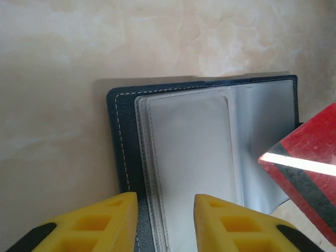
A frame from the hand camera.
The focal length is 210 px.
Question: How far is the red card at column 310, row 178 laterally from where the fingertips are?
1. left by 8.7 centimetres
2. right by 8.7 centimetres
Answer: 2. right by 8.7 centimetres

